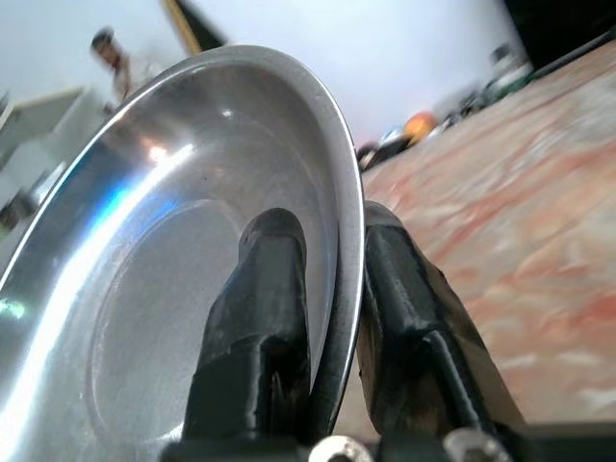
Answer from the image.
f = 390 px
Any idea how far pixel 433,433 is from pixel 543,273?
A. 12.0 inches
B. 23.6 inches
A
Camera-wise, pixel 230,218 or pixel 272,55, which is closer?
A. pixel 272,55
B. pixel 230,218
A
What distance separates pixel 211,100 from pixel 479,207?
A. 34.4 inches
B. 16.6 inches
B
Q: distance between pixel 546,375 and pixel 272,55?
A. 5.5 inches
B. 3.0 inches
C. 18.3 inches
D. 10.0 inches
D
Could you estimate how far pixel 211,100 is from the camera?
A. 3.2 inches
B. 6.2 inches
B
